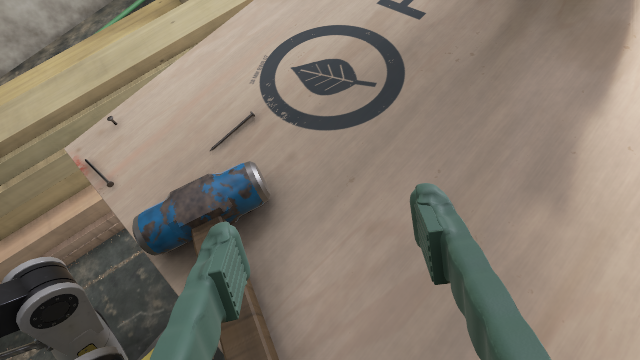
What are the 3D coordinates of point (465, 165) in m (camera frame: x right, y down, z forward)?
(0.134, -0.013, 0.321)

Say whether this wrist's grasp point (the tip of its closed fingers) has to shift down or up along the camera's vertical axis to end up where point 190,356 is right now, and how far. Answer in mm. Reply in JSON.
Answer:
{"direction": "down", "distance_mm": 26}

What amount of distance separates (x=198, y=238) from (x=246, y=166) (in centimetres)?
7.4

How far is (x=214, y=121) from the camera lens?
1.337 feet

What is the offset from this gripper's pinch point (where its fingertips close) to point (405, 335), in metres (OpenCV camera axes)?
(0.060, 0.089, 0.087)

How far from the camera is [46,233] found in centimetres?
109.2

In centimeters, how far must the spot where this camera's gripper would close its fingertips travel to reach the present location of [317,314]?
13.4

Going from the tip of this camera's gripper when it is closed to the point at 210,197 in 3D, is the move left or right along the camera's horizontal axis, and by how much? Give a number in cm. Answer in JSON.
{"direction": "left", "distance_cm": 9.8}

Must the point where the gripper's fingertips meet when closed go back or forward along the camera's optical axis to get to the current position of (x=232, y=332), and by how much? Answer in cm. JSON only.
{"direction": "forward", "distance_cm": 8.4}

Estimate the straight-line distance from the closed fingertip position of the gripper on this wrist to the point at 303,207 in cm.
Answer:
15.7

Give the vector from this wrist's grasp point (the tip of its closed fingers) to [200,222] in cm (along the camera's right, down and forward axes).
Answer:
(-10.7, 1.0, 12.8)

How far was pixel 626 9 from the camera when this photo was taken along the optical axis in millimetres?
376

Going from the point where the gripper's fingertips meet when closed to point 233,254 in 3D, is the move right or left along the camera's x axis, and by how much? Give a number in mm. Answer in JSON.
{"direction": "left", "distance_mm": 43}

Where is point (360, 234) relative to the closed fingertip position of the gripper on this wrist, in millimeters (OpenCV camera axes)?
(32, 21, 132)

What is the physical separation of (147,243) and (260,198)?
0.104 m

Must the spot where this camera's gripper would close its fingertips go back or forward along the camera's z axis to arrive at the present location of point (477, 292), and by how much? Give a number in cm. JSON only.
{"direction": "back", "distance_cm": 7.5}

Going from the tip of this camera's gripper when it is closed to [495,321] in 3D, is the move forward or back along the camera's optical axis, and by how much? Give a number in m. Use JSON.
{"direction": "back", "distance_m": 0.085}

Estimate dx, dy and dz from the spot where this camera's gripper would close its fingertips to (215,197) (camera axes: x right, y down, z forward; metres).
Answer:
(-0.094, -0.012, 0.128)

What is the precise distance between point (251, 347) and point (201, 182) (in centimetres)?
14.4

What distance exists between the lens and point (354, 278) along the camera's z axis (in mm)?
289
